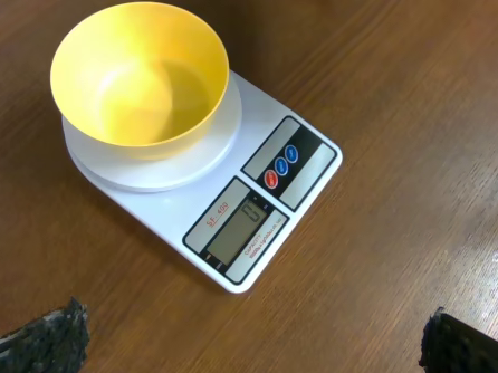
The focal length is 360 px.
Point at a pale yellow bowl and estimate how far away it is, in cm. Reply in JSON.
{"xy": [142, 70], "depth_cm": 29.7}
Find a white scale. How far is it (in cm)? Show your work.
Position in the image: (221, 197)
Opposite edges: (141, 222), (248, 83)
Size in the image = sqrt((248 - 141)^2 + (222 - 83)^2) = 175 px
True size ≈ 15.1 cm
Depth = focal length * true size / size in the image = 360 * 15.1 / 175 = 31.1 cm
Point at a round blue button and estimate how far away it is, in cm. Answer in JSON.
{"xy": [290, 151], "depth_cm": 30.6}
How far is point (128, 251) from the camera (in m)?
0.291
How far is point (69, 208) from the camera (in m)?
0.300
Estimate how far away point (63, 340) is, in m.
0.084
